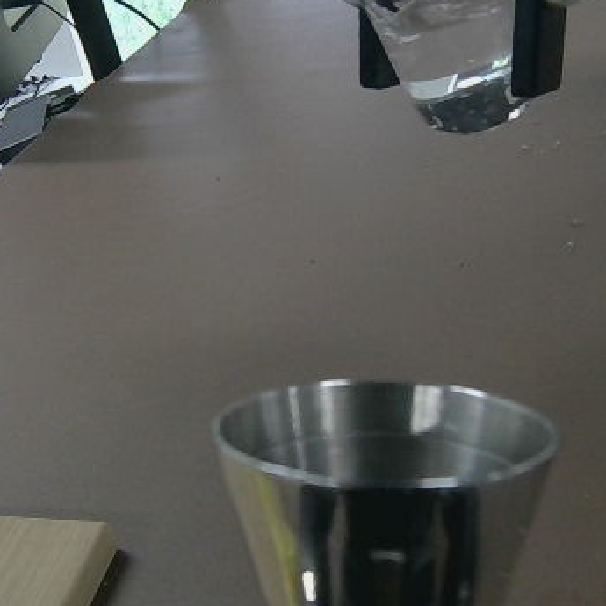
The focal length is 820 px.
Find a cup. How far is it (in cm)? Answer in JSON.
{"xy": [383, 494], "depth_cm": 10.0}
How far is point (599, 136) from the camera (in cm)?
60.4
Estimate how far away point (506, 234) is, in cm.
51.2
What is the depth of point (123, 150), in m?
0.762
